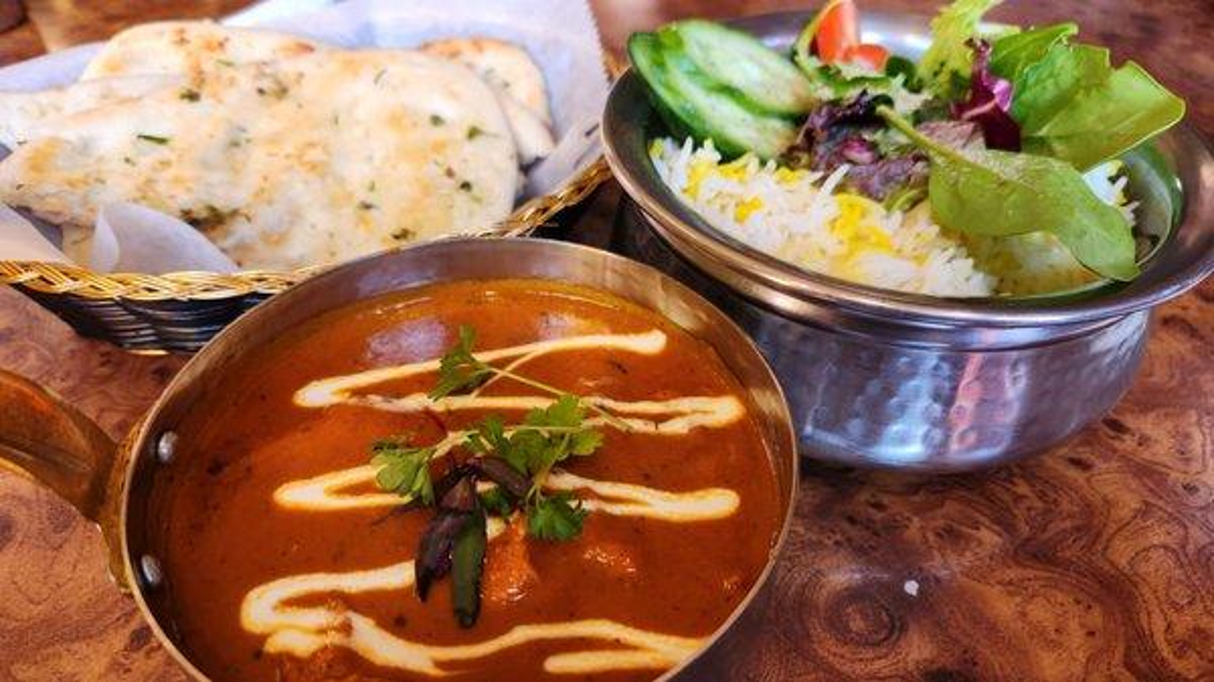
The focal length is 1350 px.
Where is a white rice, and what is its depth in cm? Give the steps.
Location: (864, 227)
Opposite edges: (662, 179), (1091, 276)
Apparent span = sqrt((1091 - 662)**2 + (276 - 179)**2) = 440 px
Actual span ~ 11.0 cm
Depth = focal length * actual span / apparent span = 1350 * 11.0 / 440 = 33.8 cm
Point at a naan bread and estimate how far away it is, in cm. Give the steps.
Location: (274, 45)
Opposite edges: (112, 41), (545, 94)
Apparent span = sqrt((545 - 112)**2 + (94 - 41)**2) = 436 px
Actual span ~ 13.9 cm
Depth = focal length * actual span / apparent span = 1350 * 13.9 / 436 = 43.0 cm
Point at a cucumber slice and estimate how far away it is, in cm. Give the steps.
Location: (705, 104)
Opposite edges: (628, 51), (777, 154)
Apparent span = sqrt((777 - 628)**2 + (154 - 51)**2) = 181 px
Actual span ~ 4.8 cm
Depth = focal length * actual span / apparent span = 1350 * 4.8 / 181 = 35.8 cm
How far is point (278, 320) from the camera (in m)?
0.292
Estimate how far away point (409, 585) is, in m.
0.253
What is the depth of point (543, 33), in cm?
45.1
